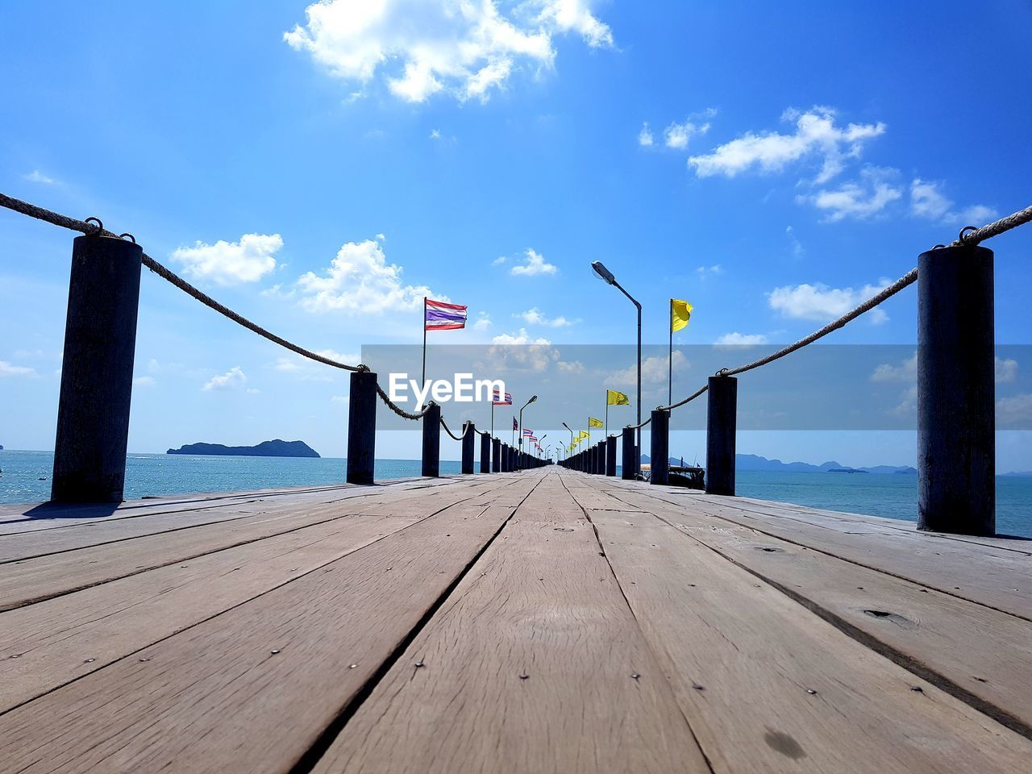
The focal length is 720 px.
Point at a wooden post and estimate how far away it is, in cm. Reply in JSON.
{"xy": [955, 390], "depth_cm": 266.5}
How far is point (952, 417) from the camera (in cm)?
266.8
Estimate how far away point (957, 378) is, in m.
2.664
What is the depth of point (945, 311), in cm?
269.3
